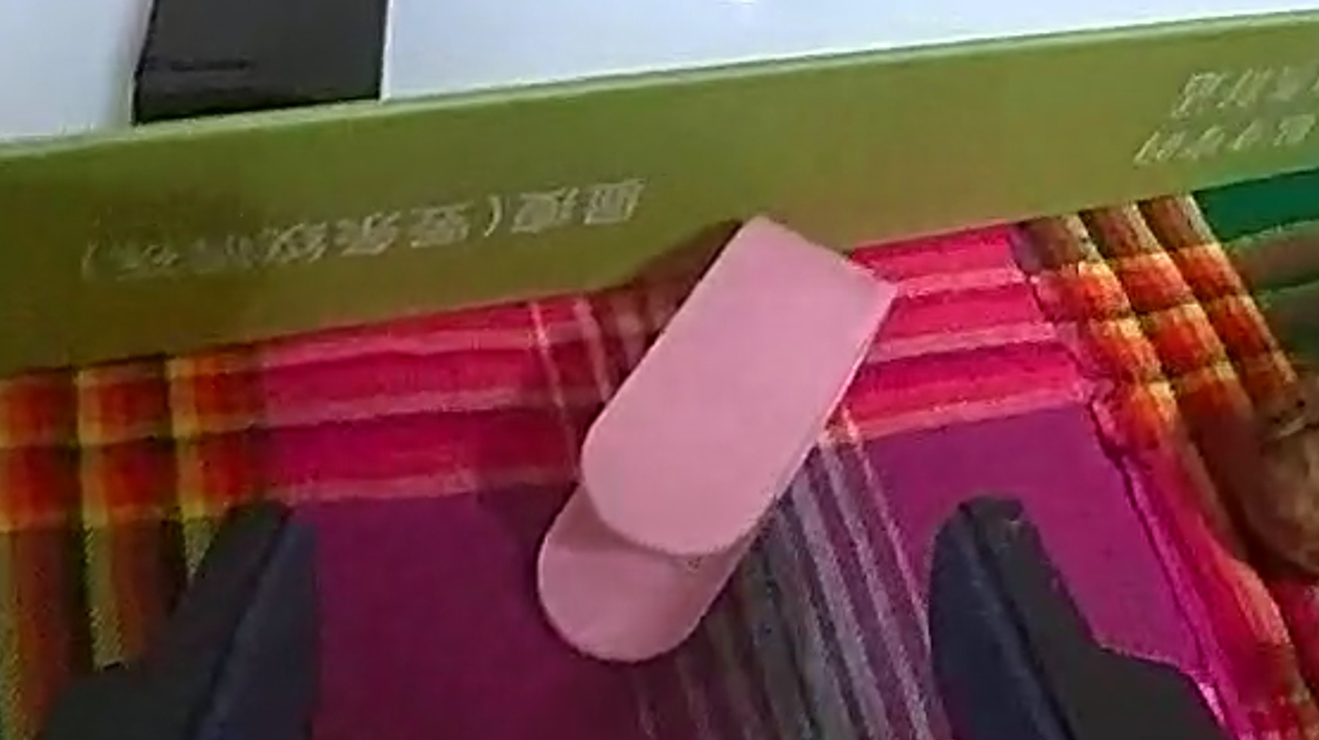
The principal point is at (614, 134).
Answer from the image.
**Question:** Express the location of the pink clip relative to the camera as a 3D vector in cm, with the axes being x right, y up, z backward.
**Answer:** (0.8, -2.5, -13.4)

